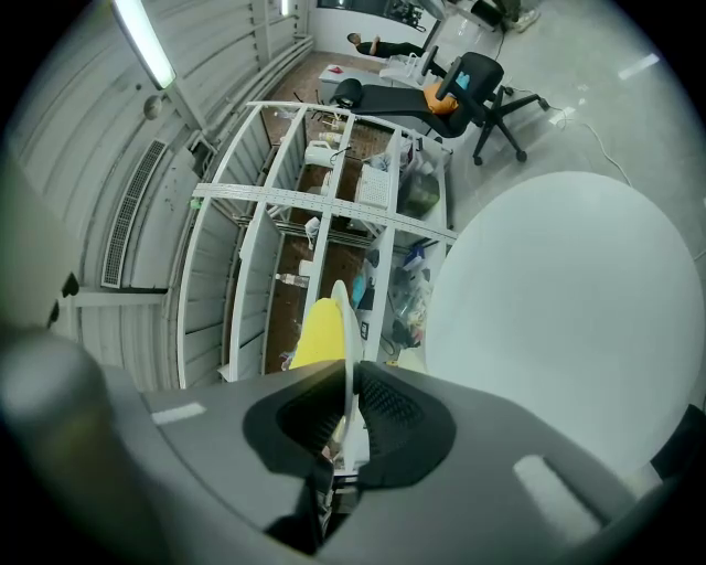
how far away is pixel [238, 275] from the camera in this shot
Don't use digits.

one hundred forty-three centimetres

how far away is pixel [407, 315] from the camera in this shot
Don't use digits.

one hundred twenty-four centimetres

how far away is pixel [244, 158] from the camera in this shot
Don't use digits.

one hundred eight centimetres

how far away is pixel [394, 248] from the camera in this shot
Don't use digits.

one hundred sixty centimetres

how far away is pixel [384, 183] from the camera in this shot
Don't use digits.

one hundred seven centimetres

